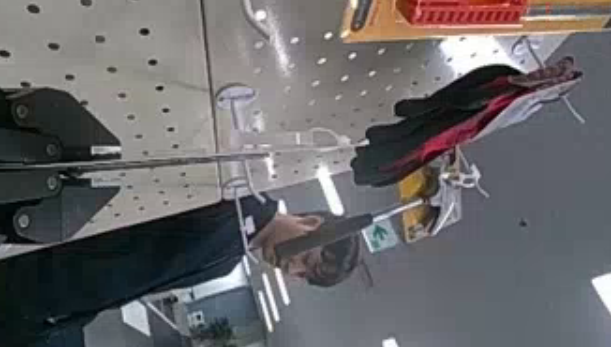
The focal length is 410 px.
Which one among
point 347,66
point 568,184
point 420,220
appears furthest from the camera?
point 568,184

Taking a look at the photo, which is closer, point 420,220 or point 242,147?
point 242,147

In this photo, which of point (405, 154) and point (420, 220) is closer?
point (405, 154)

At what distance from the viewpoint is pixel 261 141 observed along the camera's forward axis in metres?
0.44

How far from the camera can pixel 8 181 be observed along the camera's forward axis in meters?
0.09

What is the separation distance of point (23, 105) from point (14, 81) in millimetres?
212

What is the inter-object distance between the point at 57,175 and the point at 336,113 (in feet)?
1.16

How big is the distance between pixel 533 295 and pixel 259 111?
5.627ft

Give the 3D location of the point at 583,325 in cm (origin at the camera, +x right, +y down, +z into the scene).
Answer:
(99.4, 54.5, 149.8)

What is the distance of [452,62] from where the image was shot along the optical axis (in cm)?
42.8

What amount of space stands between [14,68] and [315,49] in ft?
0.72

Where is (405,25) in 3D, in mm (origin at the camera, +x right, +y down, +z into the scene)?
(53, -80, 220)

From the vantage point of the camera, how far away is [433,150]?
0.39 metres

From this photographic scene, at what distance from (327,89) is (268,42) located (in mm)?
96

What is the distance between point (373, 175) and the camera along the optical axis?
13.98 inches

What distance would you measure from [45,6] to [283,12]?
0.15 metres

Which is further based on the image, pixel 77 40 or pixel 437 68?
pixel 437 68

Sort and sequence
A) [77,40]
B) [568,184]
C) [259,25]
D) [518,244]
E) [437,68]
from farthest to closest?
1. [518,244]
2. [568,184]
3. [437,68]
4. [259,25]
5. [77,40]

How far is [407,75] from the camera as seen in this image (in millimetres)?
421

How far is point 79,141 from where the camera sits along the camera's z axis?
0.12m

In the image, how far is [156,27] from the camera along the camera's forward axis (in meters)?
0.27

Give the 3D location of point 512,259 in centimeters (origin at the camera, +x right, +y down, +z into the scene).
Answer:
(88.7, 37.1, 178.5)

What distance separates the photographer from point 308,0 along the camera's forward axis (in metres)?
0.29
